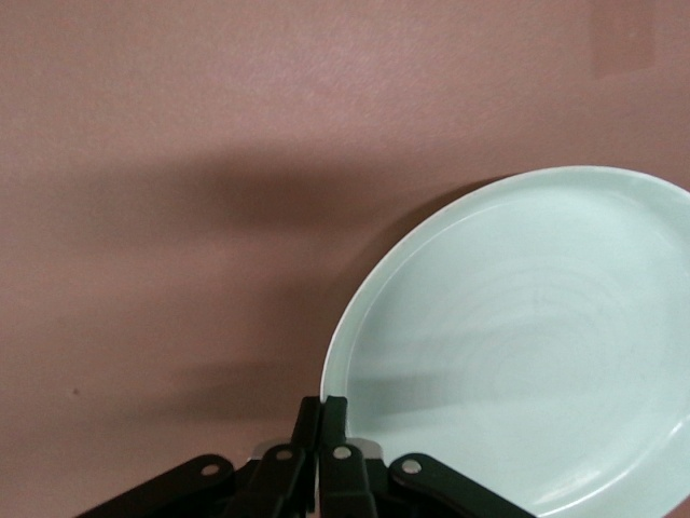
**Tell me the distance between the camera and the spot at pixel x=325, y=466.**
The depth at the spot at pixel x=325, y=466 is 11.2 cm.

**distance from camera to the spot at pixel x=570, y=53?**
In camera coordinates, the spot at pixel x=570, y=53 has a depth of 14.7 cm.

**depth from camera for the spot at pixel x=305, y=203**
The spot at pixel x=305, y=203 lies at roughly 15.6 cm from the camera.

